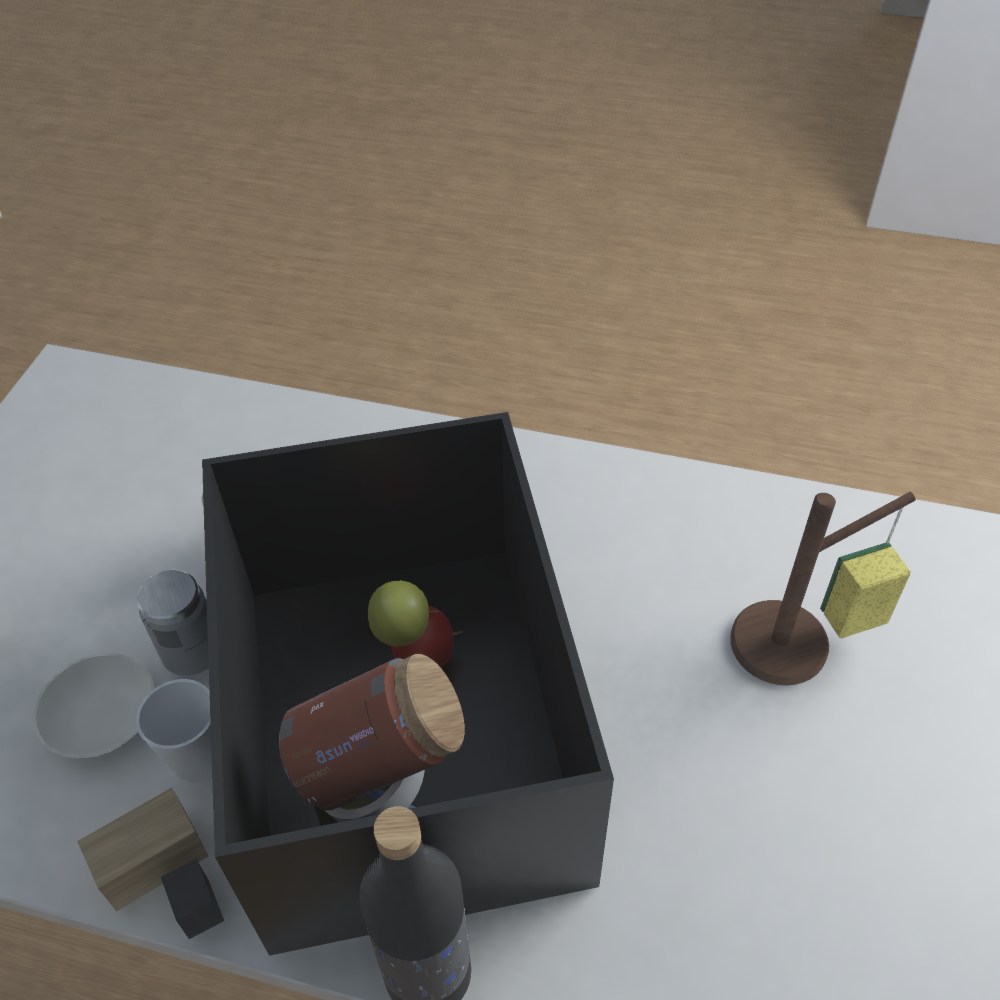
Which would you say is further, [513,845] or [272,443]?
[272,443]

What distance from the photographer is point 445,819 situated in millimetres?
825

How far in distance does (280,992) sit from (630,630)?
0.947 metres

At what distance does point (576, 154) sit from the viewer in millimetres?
3179

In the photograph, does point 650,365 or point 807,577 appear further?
point 650,365

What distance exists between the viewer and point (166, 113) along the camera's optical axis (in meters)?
3.365

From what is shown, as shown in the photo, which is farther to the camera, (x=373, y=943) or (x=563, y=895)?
(x=563, y=895)

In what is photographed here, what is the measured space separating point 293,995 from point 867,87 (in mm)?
3029

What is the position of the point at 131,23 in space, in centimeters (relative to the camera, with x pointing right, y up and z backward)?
(-126.1, 163.1, -374.4)

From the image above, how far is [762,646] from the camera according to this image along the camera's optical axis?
3.753 feet

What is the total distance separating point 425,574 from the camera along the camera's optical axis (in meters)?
1.226

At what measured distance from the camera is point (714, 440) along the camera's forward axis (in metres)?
2.437

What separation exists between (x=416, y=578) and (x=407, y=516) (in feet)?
0.304

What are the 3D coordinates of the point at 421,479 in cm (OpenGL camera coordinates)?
(-8.1, 2.1, -112.2)

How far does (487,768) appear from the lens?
1072 mm

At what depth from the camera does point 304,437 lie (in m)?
1.370

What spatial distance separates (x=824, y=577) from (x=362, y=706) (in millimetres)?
601
